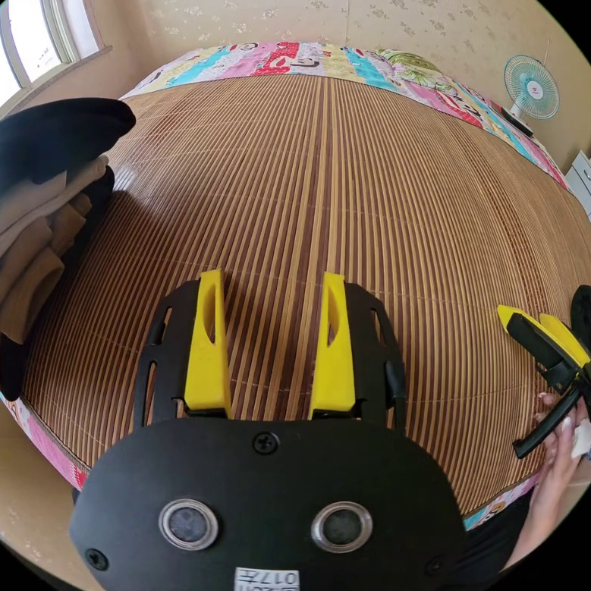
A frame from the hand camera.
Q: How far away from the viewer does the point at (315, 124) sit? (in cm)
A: The camera is 25.2 cm from the point at (315, 124).
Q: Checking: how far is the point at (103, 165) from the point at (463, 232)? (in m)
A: Estimated: 0.420 m.
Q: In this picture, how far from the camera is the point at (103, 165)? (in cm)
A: About 14.4 cm.
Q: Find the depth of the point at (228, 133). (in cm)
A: 23.8 cm, roughly.
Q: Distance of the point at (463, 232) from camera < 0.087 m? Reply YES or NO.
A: NO
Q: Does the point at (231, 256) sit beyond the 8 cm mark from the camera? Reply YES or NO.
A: YES
